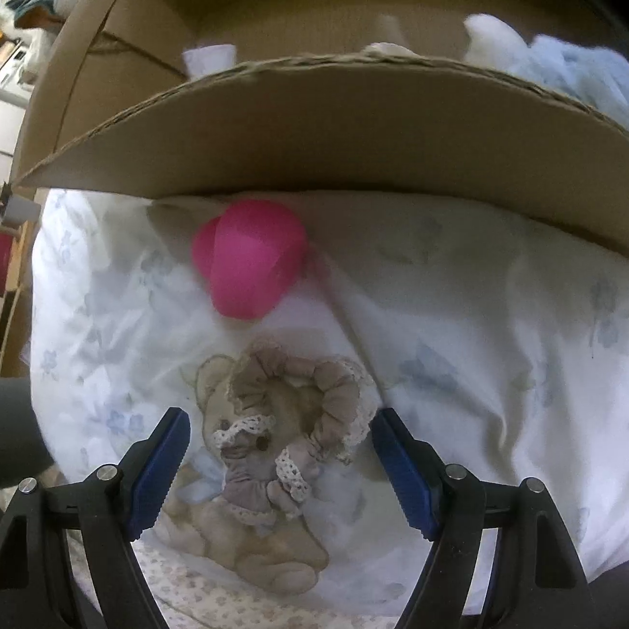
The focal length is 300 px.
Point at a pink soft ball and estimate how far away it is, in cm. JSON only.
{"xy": [249, 264], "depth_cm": 8.9}
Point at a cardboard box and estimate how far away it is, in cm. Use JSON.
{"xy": [334, 136], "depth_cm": 5.7}
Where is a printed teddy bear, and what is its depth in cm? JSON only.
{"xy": [247, 547], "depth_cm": 12.2}
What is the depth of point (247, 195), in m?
0.125
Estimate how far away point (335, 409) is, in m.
0.102
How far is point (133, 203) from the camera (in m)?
0.151
